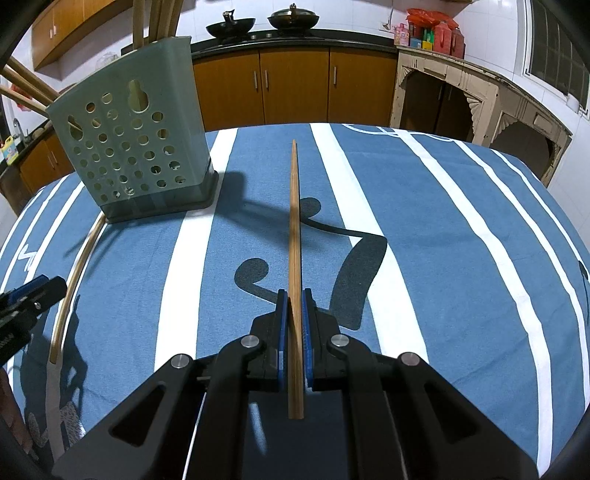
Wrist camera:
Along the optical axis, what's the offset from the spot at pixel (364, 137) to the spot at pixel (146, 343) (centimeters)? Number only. -17
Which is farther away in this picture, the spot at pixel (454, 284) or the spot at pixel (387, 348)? spot at pixel (454, 284)
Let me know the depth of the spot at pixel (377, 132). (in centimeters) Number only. 29
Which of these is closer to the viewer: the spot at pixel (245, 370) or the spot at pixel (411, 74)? spot at pixel (245, 370)
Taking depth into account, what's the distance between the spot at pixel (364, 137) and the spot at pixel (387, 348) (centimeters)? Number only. 26
